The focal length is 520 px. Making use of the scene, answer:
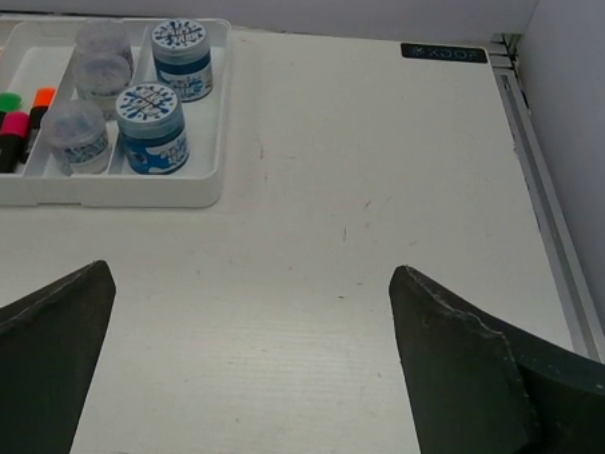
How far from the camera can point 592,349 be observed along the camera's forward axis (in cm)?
45.2

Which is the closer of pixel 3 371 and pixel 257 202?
pixel 3 371

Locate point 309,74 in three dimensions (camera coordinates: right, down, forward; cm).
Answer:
(0.8, -18.9, 64.4)

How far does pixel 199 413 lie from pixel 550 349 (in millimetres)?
341

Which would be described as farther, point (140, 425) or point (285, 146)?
point (285, 146)

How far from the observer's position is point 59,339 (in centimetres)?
11.2

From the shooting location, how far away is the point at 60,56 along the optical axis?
635 millimetres

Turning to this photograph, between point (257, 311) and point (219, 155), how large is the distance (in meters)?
0.156

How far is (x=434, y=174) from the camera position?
0.552m

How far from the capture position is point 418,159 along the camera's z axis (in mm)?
564

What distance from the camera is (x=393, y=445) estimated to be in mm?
383

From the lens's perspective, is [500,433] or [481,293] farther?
[481,293]

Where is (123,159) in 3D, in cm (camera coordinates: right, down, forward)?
(-18.6, -7.0, 53.3)

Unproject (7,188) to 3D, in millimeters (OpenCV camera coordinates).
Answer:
(-279, -36, 475)

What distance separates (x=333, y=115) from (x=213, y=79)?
6.04 inches

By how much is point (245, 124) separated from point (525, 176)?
30.9 cm

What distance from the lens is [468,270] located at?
48.1 centimetres

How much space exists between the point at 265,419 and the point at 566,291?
0.972ft

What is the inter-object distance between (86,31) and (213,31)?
0.497 ft

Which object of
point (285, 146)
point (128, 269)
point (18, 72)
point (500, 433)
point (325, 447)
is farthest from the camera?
point (18, 72)

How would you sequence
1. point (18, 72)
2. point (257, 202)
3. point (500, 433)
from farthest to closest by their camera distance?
point (18, 72)
point (257, 202)
point (500, 433)

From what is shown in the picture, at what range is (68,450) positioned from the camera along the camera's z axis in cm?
12.0

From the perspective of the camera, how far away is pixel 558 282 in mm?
490
